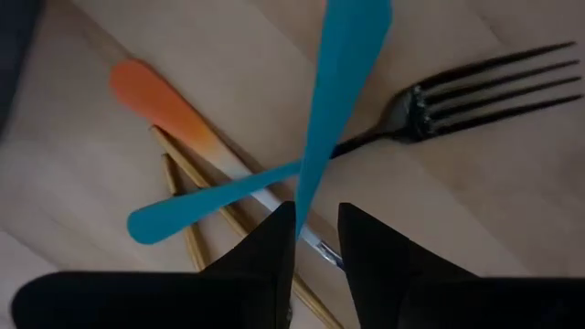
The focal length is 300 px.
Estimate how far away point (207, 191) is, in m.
0.127
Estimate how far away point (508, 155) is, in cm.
10.7
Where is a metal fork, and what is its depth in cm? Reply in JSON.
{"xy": [409, 123], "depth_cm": 10.7}
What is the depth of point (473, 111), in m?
0.104
